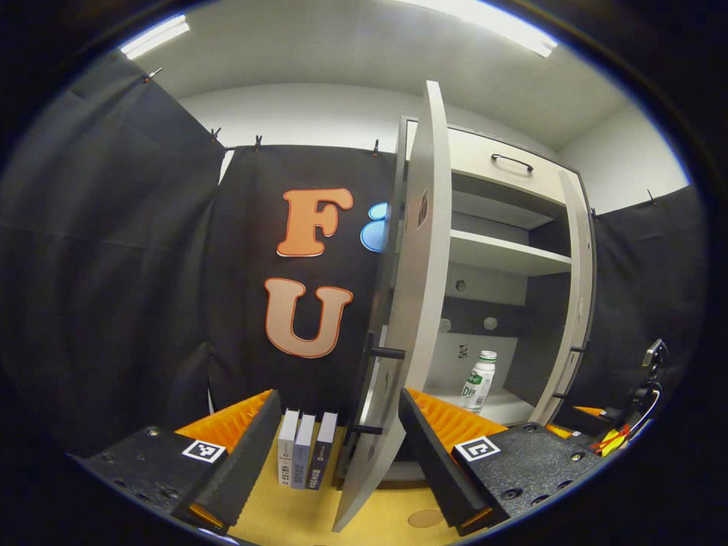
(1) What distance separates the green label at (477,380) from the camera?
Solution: ~400 mm.
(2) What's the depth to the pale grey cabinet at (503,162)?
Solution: ~454 mm.
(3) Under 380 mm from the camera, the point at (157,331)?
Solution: No.
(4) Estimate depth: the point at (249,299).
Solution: ~860 mm.
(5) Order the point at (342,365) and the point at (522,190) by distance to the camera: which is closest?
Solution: The point at (522,190).
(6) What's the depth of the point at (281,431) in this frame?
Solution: ~414 mm.
